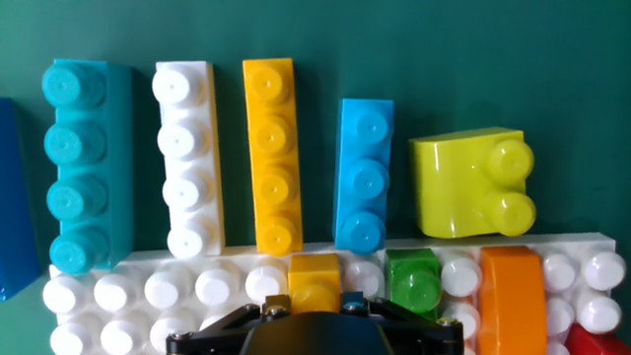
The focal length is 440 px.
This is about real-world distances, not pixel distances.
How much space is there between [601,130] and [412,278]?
177 millimetres

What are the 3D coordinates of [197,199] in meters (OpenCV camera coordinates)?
(-0.076, 0.010, 0.277)

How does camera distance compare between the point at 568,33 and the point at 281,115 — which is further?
the point at 568,33

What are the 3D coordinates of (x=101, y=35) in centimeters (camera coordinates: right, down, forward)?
(-14.5, -9.8, 29.7)

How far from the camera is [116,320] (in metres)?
0.288

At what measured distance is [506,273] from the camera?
0.927ft

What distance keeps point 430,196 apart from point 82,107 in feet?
0.712

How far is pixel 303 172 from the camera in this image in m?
0.317

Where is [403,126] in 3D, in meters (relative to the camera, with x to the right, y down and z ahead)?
(0.059, -0.040, 0.313)

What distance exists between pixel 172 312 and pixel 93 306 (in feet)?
0.164

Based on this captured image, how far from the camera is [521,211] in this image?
26.5 cm

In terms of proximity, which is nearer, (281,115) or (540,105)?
(281,115)

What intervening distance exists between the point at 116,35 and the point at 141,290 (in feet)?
0.553

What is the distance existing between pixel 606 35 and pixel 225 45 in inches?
10.26

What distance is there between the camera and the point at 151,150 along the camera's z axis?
31.1 cm

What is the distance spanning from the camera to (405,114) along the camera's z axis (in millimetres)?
312

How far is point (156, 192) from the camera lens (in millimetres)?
315

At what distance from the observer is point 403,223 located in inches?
12.80

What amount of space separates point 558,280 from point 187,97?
26.3 cm

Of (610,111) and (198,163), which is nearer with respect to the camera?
(198,163)

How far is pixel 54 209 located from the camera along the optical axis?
25.6 cm
